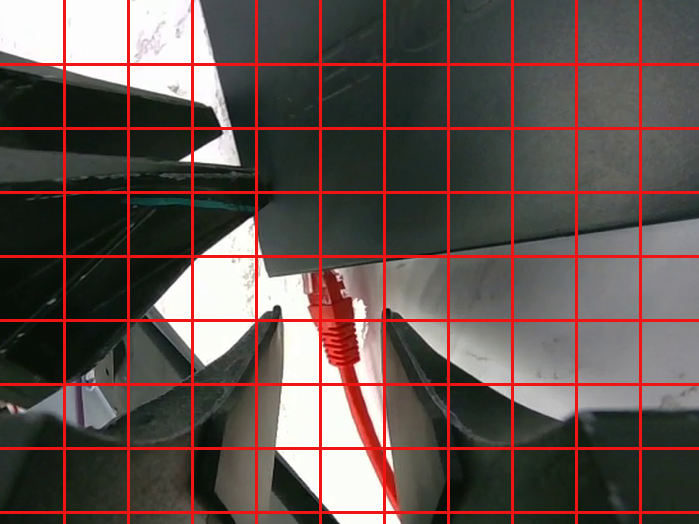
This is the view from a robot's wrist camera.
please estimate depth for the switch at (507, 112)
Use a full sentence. The z-distance from the camera to the switch at (507, 112) is 9.4cm.
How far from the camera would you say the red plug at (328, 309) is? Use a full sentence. Looking through the camera, the red plug at (328, 309) is about 16.0cm away.
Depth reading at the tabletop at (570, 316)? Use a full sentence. The range from the camera to the tabletop at (570, 316) is 12.1cm.
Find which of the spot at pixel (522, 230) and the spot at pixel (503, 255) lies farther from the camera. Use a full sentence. Comparing the spot at pixel (503, 255) and the spot at pixel (522, 230), the more distant object is the spot at pixel (503, 255).
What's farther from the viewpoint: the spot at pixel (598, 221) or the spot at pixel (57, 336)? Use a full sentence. Of the spot at pixel (598, 221) and the spot at pixel (57, 336), the camera is farther from the spot at pixel (57, 336).
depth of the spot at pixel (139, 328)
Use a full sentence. The estimated depth of the spot at pixel (139, 328) from the camera is 32.3cm.
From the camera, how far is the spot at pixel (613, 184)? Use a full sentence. Seen from the camera, the spot at pixel (613, 184) lies at a depth of 8.4cm.
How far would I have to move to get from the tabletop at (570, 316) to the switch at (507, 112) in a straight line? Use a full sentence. The tabletop at (570, 316) and the switch at (507, 112) are 5.5cm apart.
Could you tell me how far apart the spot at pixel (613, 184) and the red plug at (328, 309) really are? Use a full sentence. Between the spot at pixel (613, 184) and the red plug at (328, 309), the distance is 9.6cm.
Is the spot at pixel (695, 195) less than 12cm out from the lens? Yep.
